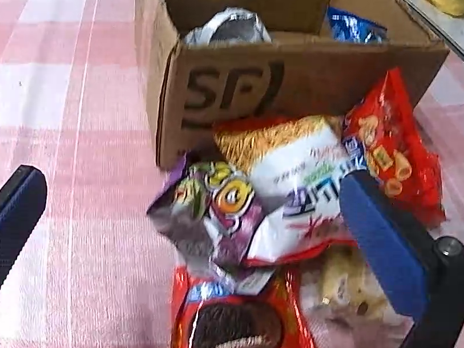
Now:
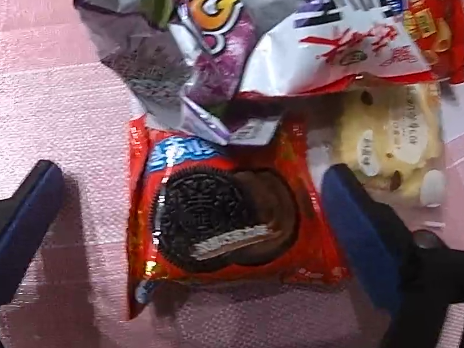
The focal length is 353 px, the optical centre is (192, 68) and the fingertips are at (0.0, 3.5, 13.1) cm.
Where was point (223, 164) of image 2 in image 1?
[236, 299]
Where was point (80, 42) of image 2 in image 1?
[136, 202]
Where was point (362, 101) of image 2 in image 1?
[343, 251]
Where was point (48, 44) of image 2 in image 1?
[111, 201]
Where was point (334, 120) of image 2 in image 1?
[321, 265]
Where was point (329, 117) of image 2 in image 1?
[317, 263]
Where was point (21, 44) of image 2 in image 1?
[89, 198]
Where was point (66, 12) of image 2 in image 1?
[124, 177]
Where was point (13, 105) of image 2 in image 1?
[85, 246]
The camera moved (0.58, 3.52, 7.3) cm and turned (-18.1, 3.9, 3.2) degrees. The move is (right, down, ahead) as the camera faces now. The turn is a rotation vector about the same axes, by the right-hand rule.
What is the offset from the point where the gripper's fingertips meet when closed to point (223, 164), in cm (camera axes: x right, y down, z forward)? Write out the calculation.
Match in image 1: (236, 299)
Lens distortion: too large to triangulate
Depth: about 12.0 cm
Right of the camera = (x - centre x) * depth / focal length = (223 - 192) * 12.0 / 353 = 1.1 cm
Down from the camera = (y - centre y) * depth / focal length = (164 - 68) * 12.0 / 353 = 3.3 cm
Offset = (right, down, depth) - fingertips = (1.1, 3.3, 12.0) - (0.0, 3.5, 13.1) = (1.1, -0.2, -1.1) cm
Between the fingers? yes
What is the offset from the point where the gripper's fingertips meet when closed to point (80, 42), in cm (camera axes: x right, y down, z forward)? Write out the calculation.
Match in image 1: (136, 202)
Lens distortion: too large to triangulate
Depth: about 18.6 cm
Right of the camera: about -6.1 cm
Down from the camera: about -1.4 cm
Offset = (right, down, depth) - fingertips = (-6.1, -1.4, 18.6) - (0.0, 3.5, 13.1) = (-6.1, -4.9, 5.5) cm
Between the fingers? no
